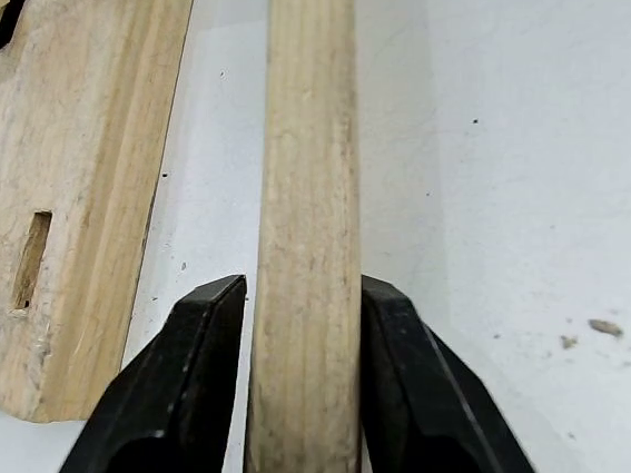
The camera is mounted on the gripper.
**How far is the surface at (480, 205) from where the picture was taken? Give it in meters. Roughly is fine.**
Approx. 0.09 meters.

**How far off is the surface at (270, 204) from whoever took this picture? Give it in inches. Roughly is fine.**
Approx. 3 inches.

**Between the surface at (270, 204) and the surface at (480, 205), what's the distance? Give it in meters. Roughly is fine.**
Approx. 0.05 meters.

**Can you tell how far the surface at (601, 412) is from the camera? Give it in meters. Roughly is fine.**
Approx. 0.07 meters.

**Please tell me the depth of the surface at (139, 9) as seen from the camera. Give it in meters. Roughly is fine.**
Approx. 0.14 meters.

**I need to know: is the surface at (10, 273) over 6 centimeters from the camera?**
Yep.

